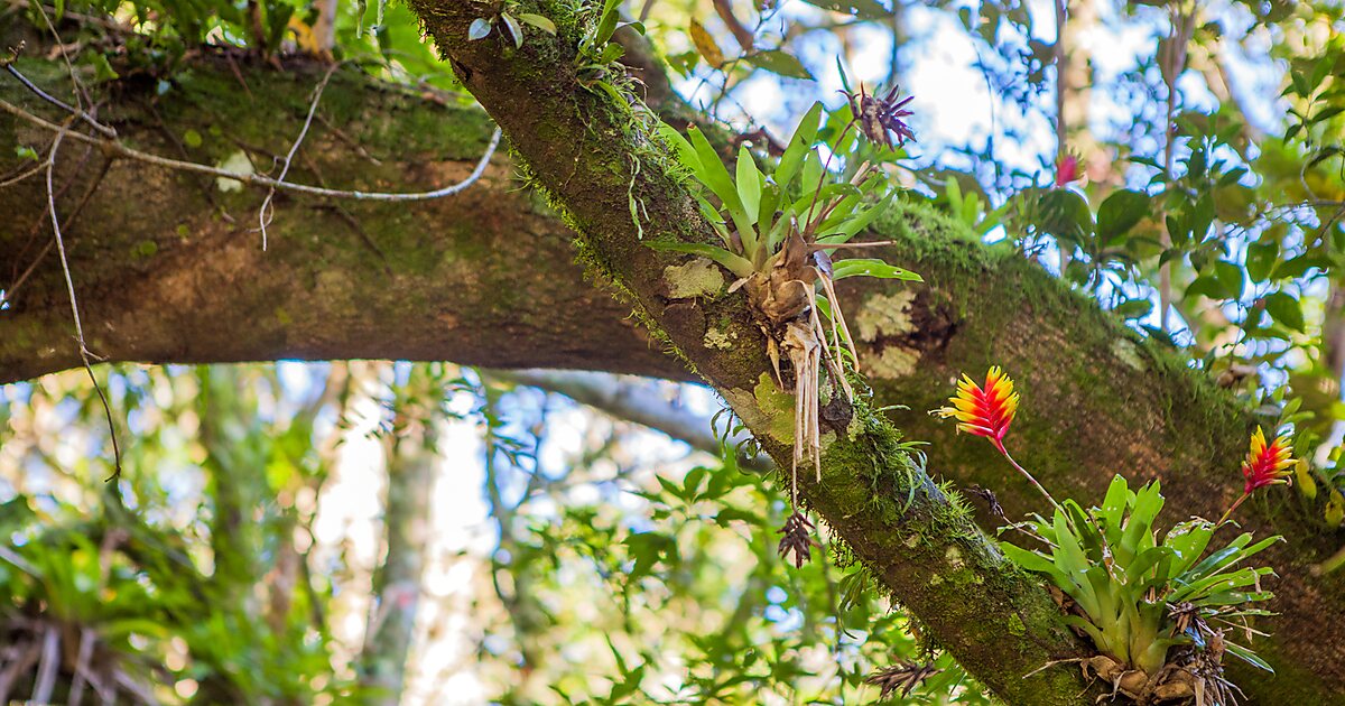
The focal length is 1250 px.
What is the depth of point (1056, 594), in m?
1.314
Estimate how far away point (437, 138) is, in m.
1.823
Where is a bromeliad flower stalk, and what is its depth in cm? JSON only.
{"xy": [990, 416], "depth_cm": 132.1}
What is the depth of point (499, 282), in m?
1.772
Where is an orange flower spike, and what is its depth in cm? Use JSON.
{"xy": [1263, 466], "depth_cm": 139.3}
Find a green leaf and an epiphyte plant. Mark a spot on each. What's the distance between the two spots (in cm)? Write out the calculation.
Green leaf: at (722, 186), depth ≈ 121.9 cm
Epiphyte plant: at (795, 247), depth ≈ 118.8 cm
Difference across the image ≈ 9.2 cm
Depth difference = 121.9 − 118.8 = 3.1 cm
Straight-line distance = √(difference across the image² + depth difference²) = √(9.2² + 3.1²) = 9.7 cm
